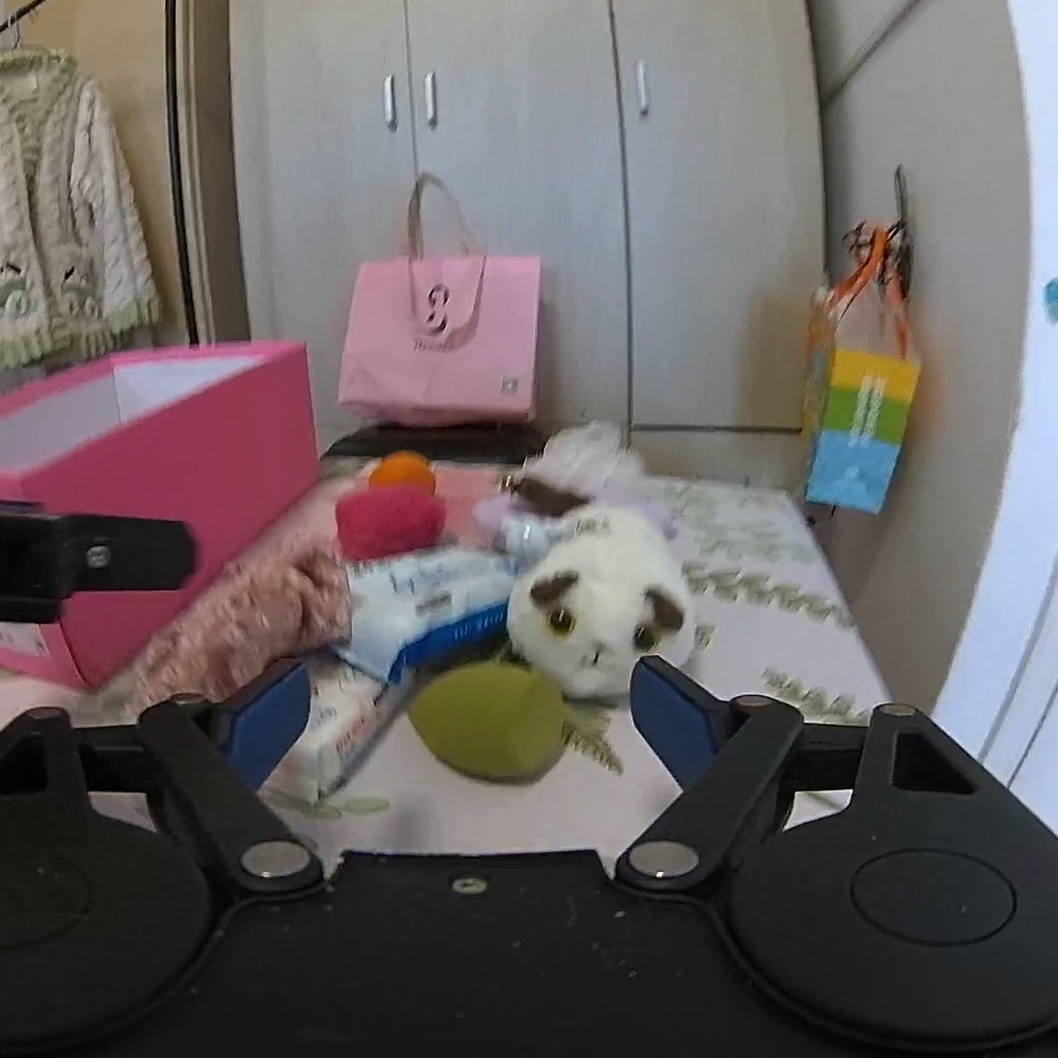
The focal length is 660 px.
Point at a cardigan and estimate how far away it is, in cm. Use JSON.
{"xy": [18, 212], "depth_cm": 90.2}
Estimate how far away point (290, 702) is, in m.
0.123
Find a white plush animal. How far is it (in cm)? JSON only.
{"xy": [602, 610], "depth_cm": 23.2}
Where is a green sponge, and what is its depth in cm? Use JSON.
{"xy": [486, 721], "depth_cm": 21.6}
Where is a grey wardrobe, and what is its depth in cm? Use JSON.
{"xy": [511, 130], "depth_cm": 95.0}
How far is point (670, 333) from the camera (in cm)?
104.3
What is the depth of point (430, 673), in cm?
27.9
